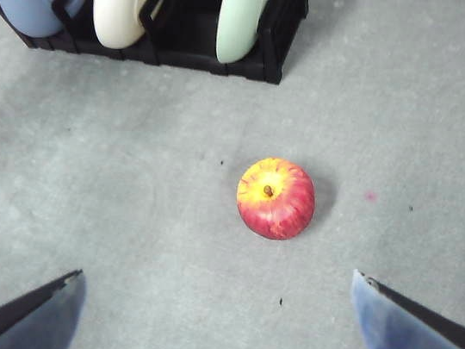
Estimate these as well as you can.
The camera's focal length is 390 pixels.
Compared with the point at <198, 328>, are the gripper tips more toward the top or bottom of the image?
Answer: top
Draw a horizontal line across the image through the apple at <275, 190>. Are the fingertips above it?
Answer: no
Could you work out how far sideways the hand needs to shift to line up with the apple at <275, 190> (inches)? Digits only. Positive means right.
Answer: +1.7
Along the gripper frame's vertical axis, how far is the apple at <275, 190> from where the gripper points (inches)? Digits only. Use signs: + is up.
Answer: -1.5
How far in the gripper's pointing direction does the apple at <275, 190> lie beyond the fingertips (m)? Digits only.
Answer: 0.204
